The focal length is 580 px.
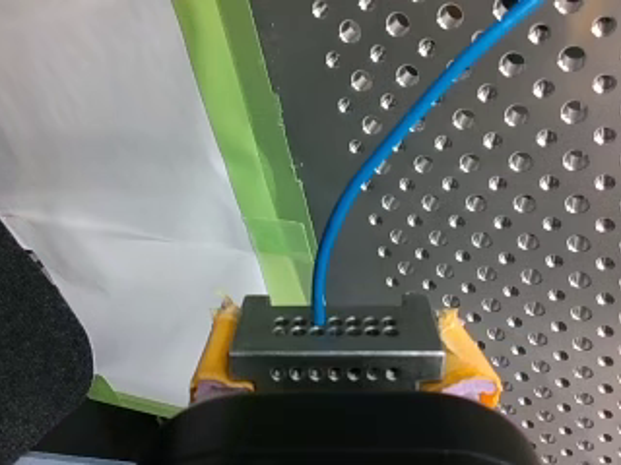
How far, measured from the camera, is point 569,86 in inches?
8.16

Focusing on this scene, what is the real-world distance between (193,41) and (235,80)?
0.083 ft

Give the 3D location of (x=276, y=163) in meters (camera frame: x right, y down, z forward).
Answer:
(-0.017, -0.034, 0.289)

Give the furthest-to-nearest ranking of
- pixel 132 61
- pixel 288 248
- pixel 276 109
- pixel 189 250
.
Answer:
pixel 189 250, pixel 288 248, pixel 132 61, pixel 276 109

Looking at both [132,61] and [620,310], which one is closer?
[620,310]

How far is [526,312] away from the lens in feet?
0.91

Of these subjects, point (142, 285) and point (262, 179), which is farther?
point (142, 285)

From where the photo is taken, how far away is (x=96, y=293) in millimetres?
489

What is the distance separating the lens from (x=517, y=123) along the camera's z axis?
0.738 feet

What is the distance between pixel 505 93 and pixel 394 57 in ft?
0.15

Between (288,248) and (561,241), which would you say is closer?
(561,241)

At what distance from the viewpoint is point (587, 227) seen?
23.7 cm

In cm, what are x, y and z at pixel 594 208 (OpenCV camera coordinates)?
(11.3, -1.0, 23.1)

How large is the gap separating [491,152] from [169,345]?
31.8 centimetres

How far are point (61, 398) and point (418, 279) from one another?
0.41 m

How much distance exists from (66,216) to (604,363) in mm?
364

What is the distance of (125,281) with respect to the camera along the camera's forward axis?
0.45 metres

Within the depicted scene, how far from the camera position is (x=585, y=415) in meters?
0.30

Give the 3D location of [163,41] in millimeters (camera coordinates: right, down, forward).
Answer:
(-68, -89, 278)

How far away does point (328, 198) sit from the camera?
0.29 meters

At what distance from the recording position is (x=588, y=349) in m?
0.28

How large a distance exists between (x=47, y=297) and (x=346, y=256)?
34.6cm

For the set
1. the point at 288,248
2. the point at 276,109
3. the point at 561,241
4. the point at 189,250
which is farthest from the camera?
the point at 189,250
